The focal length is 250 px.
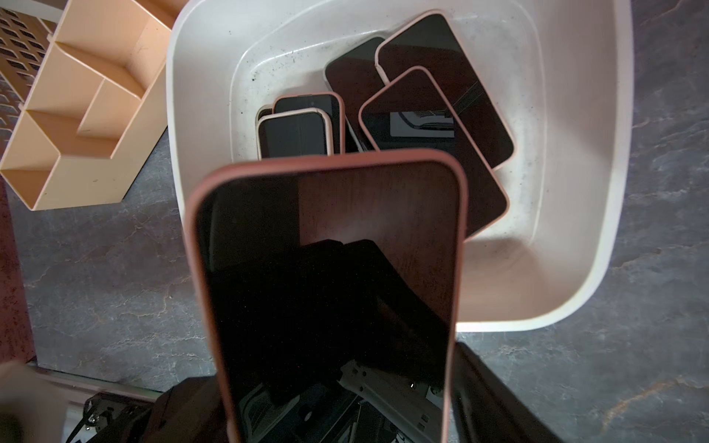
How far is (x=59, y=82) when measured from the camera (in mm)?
266

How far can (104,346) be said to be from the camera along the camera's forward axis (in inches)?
16.43

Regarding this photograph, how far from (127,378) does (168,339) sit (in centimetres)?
12.4

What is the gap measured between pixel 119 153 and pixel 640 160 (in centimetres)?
55.5

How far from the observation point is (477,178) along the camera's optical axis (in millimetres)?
228

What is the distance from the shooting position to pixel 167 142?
1.117 feet

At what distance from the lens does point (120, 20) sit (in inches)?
10.49

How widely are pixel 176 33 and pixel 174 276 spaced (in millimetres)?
292

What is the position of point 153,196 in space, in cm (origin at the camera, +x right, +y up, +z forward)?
(-28.3, 3.0, 35.7)

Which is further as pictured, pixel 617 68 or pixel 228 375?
pixel 617 68

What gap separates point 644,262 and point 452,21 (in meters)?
0.278

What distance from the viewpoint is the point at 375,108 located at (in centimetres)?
23.5

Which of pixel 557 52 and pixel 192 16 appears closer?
pixel 557 52

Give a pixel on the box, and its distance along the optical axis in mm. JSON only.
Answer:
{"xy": [575, 229], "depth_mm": 188}

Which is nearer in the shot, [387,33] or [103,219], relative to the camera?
[387,33]

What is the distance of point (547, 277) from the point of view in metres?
0.200

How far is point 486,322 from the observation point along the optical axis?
7.46 inches

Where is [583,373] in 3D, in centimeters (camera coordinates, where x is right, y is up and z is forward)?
(24.0, -14.8, 25.4)
